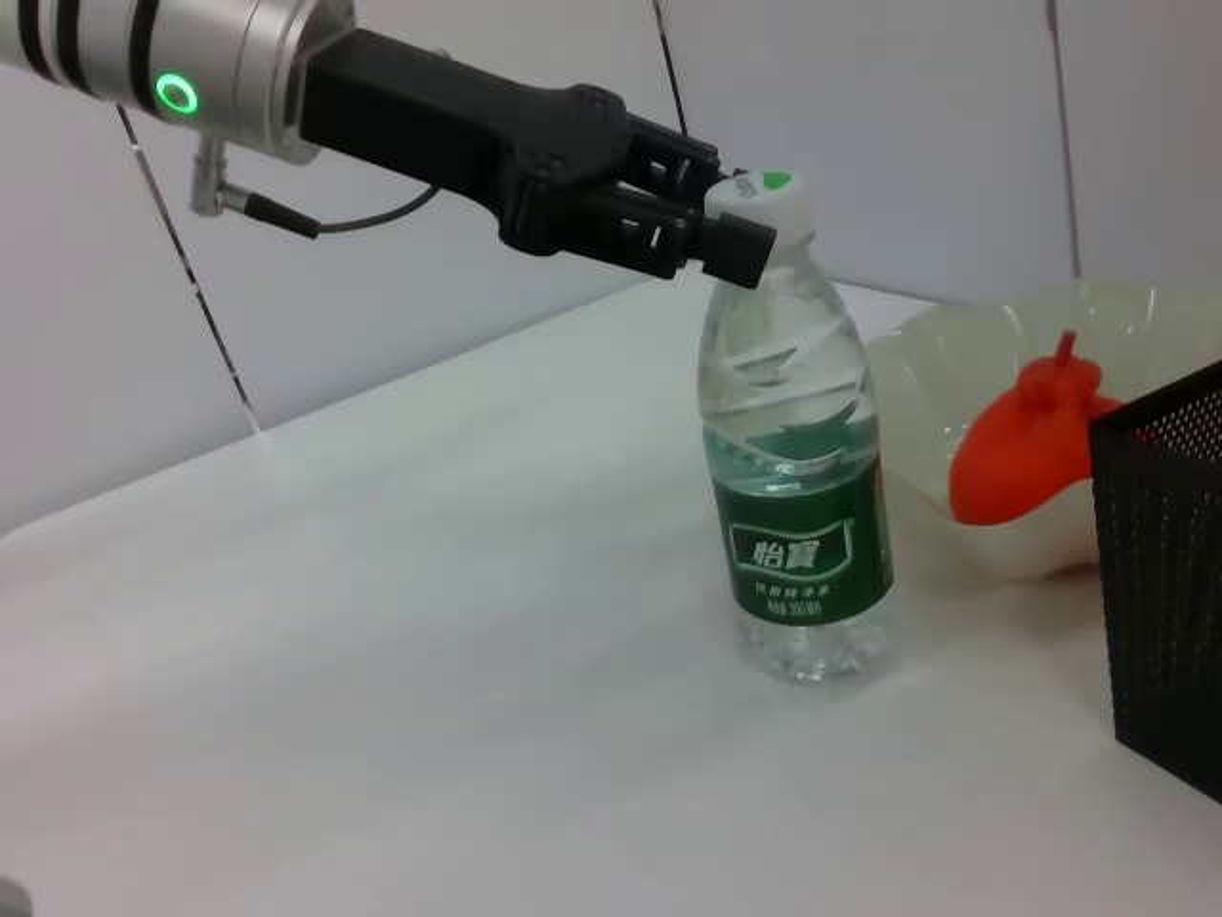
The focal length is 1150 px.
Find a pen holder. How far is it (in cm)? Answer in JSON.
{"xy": [1156, 449], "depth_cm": 30.4}
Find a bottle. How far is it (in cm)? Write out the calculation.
Location: (787, 392)
Opposite edges: (760, 174), (821, 679)
Size in the image = sqrt((821 - 760)^2 + (679 - 174)^2) = 509 px
Physical size: about 18.1 cm
Depth = focal length * physical size / size in the image = 1150 * 18.1 / 509 = 40.9 cm
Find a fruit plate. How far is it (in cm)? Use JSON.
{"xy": [948, 362], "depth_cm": 57.4}
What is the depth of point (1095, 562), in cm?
43.9
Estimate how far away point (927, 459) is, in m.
0.55
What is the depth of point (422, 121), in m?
0.35
